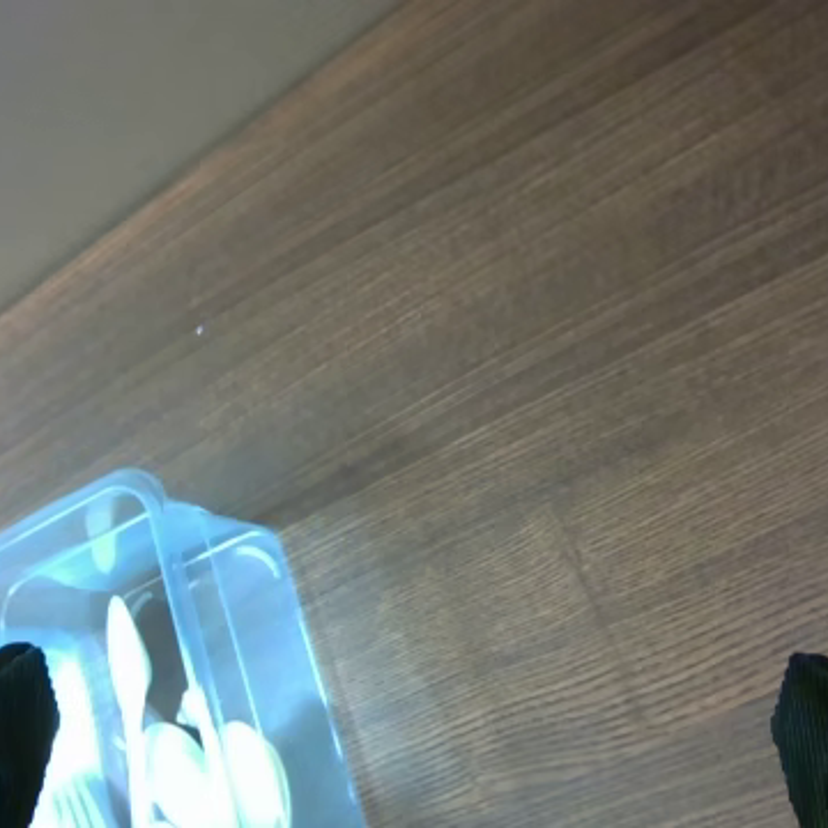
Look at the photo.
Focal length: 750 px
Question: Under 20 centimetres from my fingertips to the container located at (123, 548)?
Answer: no

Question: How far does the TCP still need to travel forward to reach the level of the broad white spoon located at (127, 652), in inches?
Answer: 8.8 inches

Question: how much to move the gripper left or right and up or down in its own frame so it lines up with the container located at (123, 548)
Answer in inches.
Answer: left: 5.6 inches, down: 5.5 inches

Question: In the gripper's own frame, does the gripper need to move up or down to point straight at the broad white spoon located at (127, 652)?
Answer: down

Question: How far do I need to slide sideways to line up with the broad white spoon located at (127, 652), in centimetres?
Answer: left: 14.8 centimetres

